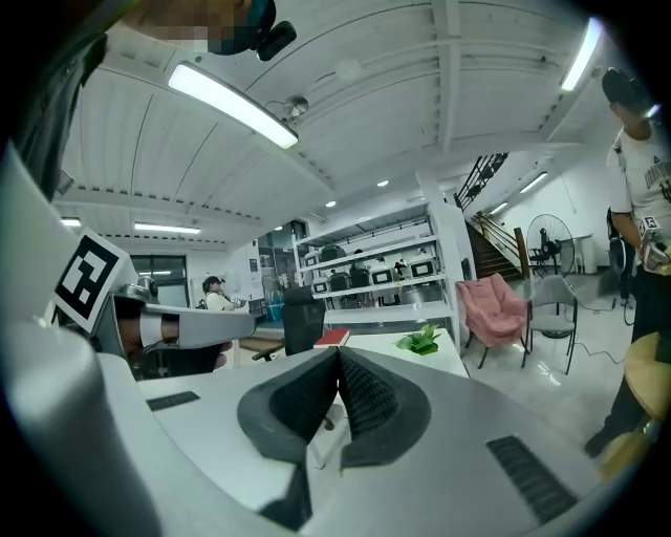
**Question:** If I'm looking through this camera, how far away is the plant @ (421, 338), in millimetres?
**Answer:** 537

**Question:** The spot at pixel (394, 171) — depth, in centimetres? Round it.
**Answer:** 222

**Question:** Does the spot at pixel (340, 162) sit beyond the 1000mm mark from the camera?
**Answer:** yes

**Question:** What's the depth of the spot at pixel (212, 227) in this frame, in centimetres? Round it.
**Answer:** 304

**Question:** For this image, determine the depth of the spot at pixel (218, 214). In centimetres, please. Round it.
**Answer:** 257

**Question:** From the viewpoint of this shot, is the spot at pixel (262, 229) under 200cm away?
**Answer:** no

